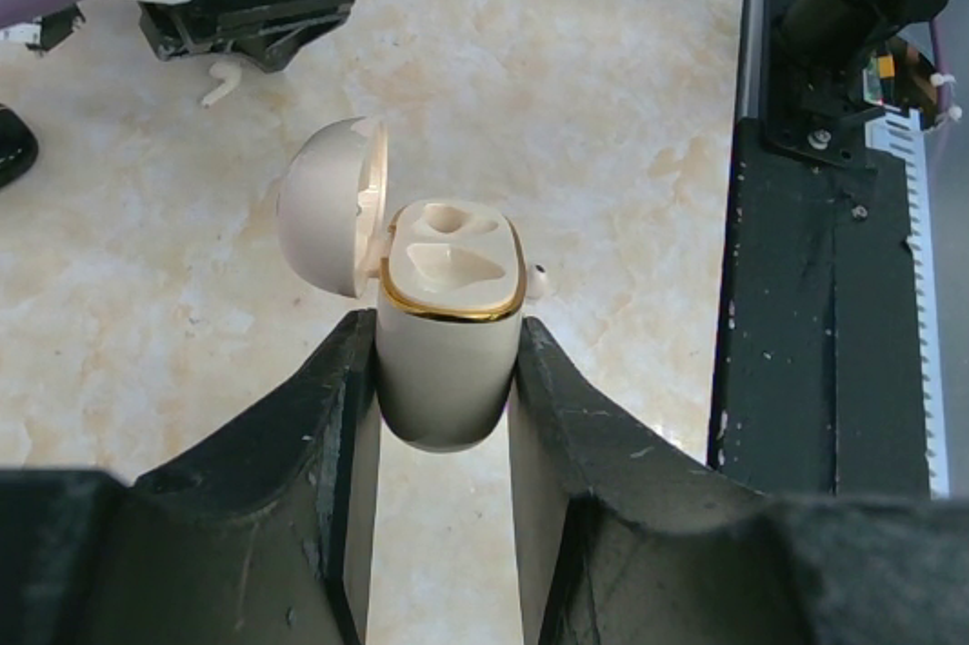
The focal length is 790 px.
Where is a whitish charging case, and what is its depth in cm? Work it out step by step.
Location: (442, 255)
Endpoints: (327, 126), (501, 407)
Size in pixels = √((501 − 327)² + (407 − 126)²) = 331 px
Actual size ≈ 5.0 cm
Depth = focal length × actual size / size in pixels = 790 × 5.0 / 331 = 11.9 cm
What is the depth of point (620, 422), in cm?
9.3
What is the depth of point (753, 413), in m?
0.412
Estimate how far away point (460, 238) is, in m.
0.129
